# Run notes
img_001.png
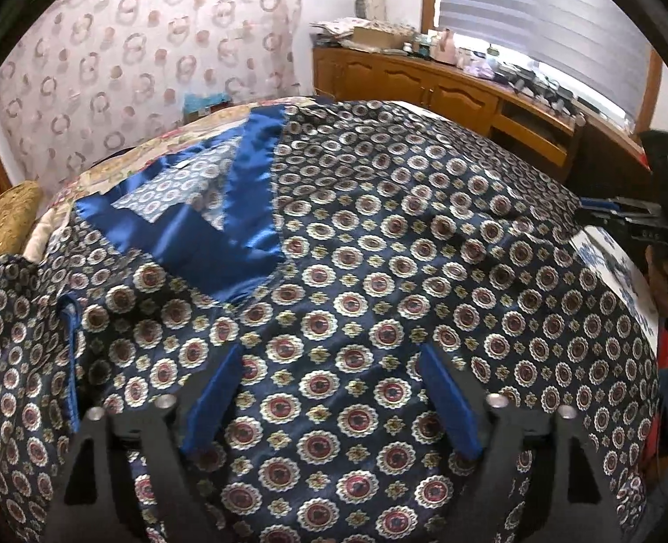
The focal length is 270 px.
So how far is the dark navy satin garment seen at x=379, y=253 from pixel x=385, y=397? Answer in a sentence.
The straight-line distance between the dark navy satin garment seen at x=379, y=253 and pixel x=385, y=397 is 0.081m.

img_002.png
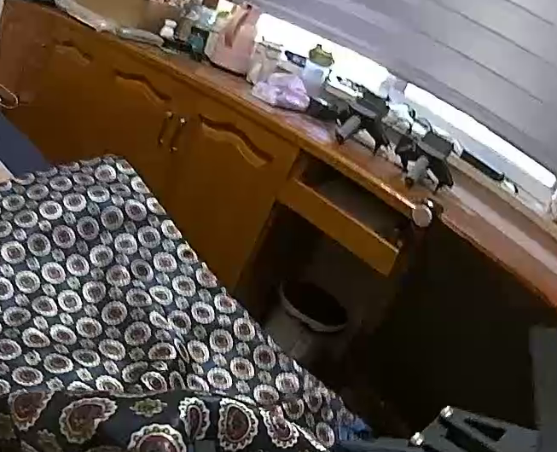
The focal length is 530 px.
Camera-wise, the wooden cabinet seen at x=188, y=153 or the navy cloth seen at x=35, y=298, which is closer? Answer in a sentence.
Of the wooden cabinet seen at x=188, y=153 and the navy cloth seen at x=35, y=298, nearest the camera position is the navy cloth.

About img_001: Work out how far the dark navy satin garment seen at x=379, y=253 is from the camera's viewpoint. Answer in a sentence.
The picture puts the dark navy satin garment seen at x=379, y=253 at a depth of 0.157m.

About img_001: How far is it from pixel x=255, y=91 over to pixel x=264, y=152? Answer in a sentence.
Pixel x=264, y=152 lies at a distance from pixel x=255, y=91 of about 1.865m.

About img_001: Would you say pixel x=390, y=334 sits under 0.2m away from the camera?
Yes.

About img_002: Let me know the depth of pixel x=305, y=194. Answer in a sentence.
The depth of pixel x=305, y=194 is 1.305m.

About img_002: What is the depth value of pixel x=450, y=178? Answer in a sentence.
Pixel x=450, y=178 sits 1.365m from the camera.

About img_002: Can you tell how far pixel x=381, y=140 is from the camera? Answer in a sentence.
The estimated depth of pixel x=381, y=140 from the camera is 1.455m.

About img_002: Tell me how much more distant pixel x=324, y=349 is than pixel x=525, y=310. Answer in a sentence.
The additional distance from the camera to pixel x=324, y=349, beyond pixel x=525, y=310, is 0.946m.

